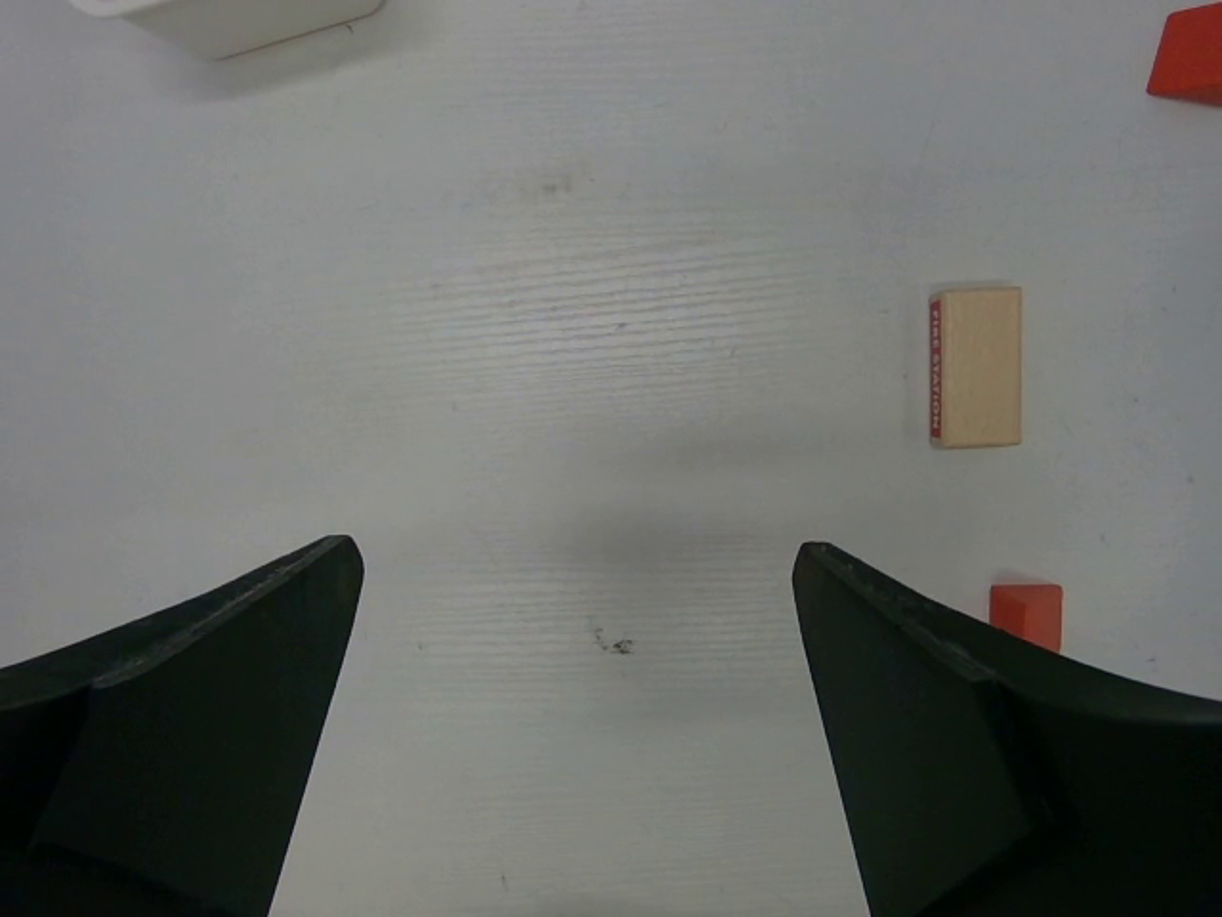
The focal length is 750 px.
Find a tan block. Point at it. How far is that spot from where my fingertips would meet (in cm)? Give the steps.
Where the fingertips would meet: pixel (576, 555), depth ≈ 14.9 cm
Tan block: pixel (974, 323), depth ≈ 27.4 cm
Forward = object depth − fingertip depth = 27.4 − 14.9 = 12.5 cm
Right of the fingertips ≈ 14.3 cm
Down from the fingertips ≈ -7.1 cm
Distance = √(forward² + right² + down²) = √(12.5² + 14.3² + (-7.1)²) = 20.3 cm
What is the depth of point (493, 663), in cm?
31.1
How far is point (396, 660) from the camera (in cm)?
31.4
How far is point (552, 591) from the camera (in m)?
0.307
